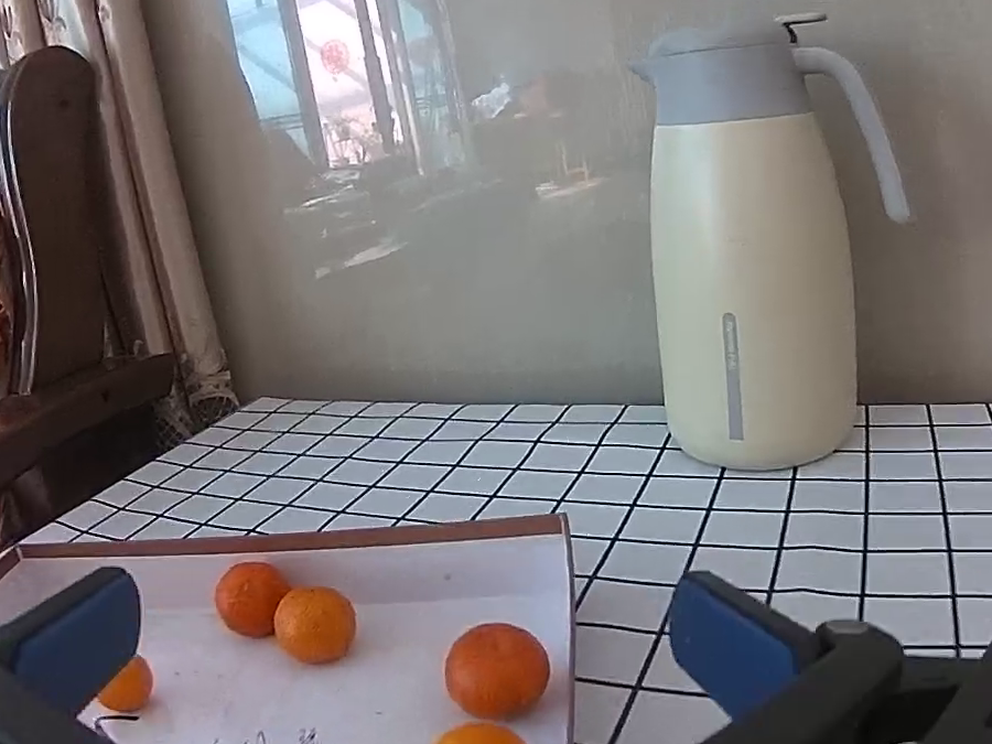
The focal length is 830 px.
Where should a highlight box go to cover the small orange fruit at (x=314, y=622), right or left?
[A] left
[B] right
[A] left
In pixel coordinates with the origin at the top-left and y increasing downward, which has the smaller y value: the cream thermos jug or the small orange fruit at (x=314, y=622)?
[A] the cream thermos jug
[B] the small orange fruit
[A] the cream thermos jug
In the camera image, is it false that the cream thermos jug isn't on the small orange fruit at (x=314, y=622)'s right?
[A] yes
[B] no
[A] yes
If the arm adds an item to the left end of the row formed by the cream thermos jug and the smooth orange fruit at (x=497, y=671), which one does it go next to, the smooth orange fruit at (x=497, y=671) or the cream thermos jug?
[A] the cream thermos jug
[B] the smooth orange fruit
[B] the smooth orange fruit
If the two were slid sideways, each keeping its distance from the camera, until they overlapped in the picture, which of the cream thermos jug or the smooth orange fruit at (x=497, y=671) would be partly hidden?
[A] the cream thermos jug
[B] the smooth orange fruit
[A] the cream thermos jug
